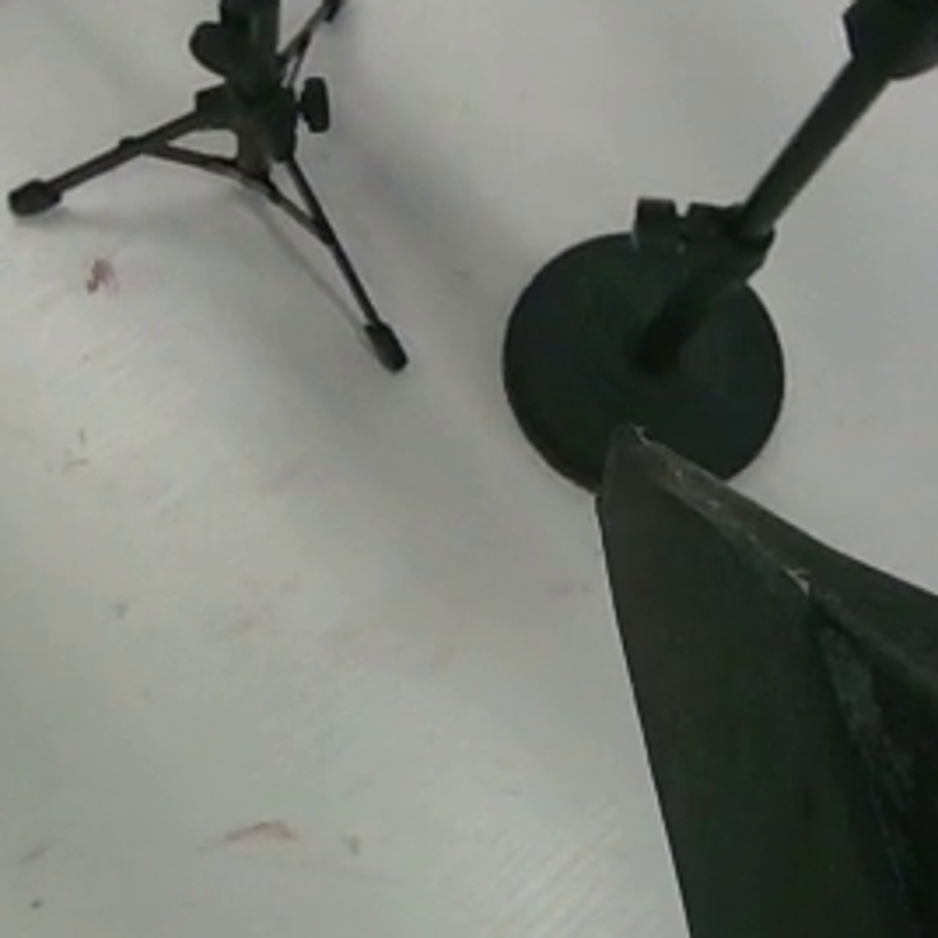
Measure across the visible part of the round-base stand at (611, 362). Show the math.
Real span ~ 11.4 cm
Edges: (504, 374), (779, 345)
Span in pixels = sqrt((779 - 504)**2 + (374 - 345)**2) = 277 px
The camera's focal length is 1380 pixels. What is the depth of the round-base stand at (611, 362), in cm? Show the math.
Distance from the camera = focal length * real span / span in pixels = 1380 * 11.4 / 277 = 56.8 cm
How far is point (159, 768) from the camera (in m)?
0.52
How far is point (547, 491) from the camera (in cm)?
55.9
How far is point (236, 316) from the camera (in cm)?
58.2
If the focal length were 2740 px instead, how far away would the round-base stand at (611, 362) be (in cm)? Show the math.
Distance from the camera = focal length * real span / span in pixels = 2740 * 11.4 / 277 = 112.8 cm
